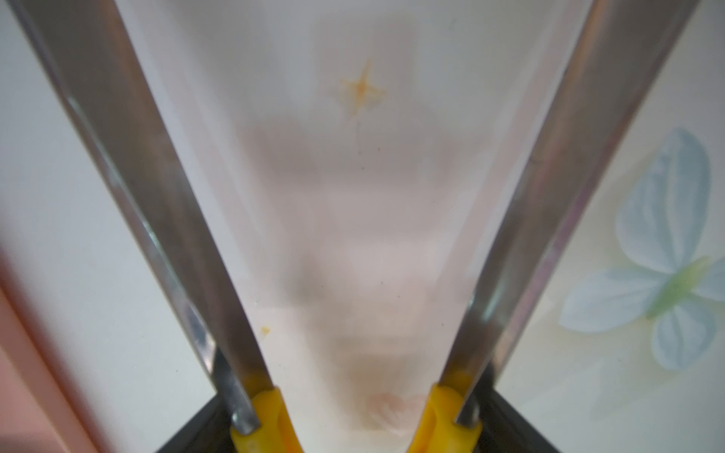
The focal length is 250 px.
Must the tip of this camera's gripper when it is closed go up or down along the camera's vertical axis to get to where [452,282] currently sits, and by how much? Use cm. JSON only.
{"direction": "up", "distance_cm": 3.2}

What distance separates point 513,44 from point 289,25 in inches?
2.84

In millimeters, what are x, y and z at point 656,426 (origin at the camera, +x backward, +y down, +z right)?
(-148, 103, 176)

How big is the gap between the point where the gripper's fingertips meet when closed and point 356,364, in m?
0.034

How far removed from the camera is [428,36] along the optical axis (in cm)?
8.1

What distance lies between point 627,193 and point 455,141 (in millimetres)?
72

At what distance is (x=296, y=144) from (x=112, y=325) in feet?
0.393

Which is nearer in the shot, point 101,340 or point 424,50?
point 424,50

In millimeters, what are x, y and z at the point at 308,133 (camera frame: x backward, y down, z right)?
(-91, -34, -17)

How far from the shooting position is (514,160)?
9.5 cm

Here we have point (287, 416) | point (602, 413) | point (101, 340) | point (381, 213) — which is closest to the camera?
point (287, 416)

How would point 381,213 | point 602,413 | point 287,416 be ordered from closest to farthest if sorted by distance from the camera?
point 287,416
point 381,213
point 602,413

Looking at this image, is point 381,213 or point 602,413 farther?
point 602,413

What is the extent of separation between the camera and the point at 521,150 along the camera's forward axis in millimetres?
93

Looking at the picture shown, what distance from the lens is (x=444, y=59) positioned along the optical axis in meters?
0.083

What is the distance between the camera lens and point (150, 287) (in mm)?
112

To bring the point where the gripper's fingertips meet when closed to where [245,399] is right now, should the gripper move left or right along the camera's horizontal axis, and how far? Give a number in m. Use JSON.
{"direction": "left", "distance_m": 0.031}

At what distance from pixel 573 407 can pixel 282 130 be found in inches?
7.85

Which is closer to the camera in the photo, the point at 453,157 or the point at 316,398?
the point at 453,157

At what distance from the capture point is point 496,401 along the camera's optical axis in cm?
7.5

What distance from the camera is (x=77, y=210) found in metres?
0.100

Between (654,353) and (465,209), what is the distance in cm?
12.8

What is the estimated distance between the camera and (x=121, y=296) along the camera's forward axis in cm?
11.4

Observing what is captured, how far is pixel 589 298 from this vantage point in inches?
4.55

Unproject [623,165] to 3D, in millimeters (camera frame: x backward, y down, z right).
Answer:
(-95, -25, 101)

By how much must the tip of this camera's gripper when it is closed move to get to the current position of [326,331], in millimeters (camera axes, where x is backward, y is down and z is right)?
(-26, -9, -15)
